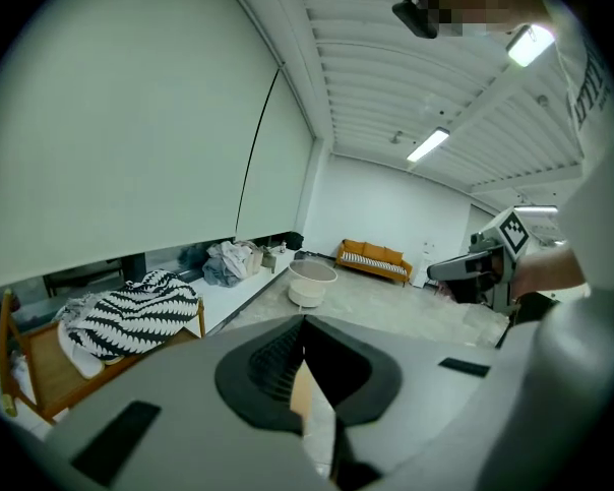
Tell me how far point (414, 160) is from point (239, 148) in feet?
9.33

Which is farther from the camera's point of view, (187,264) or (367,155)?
(367,155)

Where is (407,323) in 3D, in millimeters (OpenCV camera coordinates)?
(1417, 1113, 1840)

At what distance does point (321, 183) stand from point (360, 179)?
97.1cm

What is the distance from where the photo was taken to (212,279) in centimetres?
114.2

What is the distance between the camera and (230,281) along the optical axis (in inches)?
45.30

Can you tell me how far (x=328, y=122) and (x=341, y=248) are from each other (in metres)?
2.61

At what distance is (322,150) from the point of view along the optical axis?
8.848 feet

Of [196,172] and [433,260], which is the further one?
[433,260]

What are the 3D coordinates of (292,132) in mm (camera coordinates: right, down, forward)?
(-190, -1497, 1758)

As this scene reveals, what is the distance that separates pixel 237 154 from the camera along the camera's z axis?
3.419 ft

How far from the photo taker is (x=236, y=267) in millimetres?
1187

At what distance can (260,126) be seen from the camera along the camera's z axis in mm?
1165

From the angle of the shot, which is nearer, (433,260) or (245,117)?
(245,117)

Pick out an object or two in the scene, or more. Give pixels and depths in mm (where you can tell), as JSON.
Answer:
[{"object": "zigzag blanket", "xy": [132, 318]}, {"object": "orange sofa", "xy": [374, 259], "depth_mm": 3576}]

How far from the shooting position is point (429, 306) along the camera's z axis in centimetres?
245.0

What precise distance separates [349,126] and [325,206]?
1843mm

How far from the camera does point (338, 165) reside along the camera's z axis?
348.8cm
